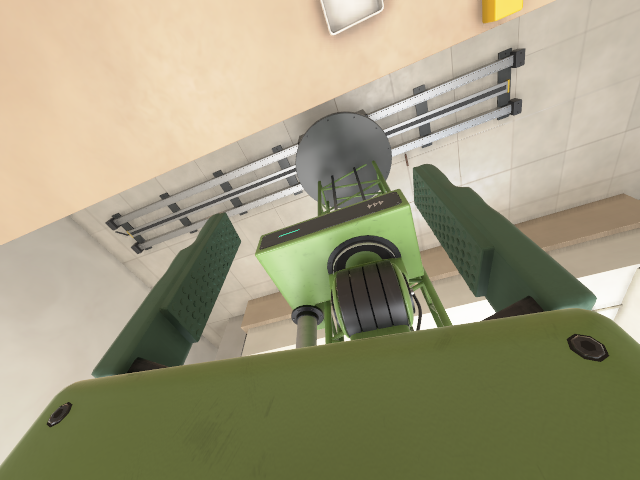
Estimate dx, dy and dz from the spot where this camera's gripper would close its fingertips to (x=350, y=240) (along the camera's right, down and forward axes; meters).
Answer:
(0.067, 0.019, 0.407)

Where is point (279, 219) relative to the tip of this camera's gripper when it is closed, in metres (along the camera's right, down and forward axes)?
(-0.284, -0.126, 1.646)

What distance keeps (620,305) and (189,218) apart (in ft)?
9.16

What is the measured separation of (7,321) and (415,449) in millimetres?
2147

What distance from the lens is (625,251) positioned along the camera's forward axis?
4.702 feet

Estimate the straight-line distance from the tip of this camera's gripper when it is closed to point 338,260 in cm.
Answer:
44.9

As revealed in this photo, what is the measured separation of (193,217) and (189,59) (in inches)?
54.16

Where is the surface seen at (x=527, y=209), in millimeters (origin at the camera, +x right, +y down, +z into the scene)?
(1430, -210, 1754)

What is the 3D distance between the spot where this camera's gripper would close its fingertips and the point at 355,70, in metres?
0.57

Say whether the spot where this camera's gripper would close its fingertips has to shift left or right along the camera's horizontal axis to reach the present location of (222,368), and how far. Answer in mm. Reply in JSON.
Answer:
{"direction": "left", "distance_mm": 19}

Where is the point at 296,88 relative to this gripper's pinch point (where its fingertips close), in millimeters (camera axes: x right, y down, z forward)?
(-54, -336, 449)

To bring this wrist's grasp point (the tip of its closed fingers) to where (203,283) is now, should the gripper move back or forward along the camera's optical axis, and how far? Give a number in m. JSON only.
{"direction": "back", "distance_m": 0.032}

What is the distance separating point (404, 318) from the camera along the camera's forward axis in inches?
17.21

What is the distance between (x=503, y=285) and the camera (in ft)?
0.24

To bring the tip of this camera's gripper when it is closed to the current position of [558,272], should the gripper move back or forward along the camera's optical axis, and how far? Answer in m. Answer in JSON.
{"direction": "back", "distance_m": 0.083}

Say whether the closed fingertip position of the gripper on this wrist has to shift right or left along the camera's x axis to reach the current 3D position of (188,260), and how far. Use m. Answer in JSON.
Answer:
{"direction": "left", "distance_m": 0.057}

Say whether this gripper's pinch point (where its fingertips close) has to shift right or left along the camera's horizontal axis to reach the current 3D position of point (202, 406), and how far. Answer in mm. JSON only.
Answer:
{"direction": "left", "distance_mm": 20}

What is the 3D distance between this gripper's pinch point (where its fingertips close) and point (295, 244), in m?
0.42

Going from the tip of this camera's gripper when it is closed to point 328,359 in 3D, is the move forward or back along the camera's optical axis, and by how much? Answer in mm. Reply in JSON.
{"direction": "back", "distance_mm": 99}

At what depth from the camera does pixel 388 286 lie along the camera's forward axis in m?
0.44
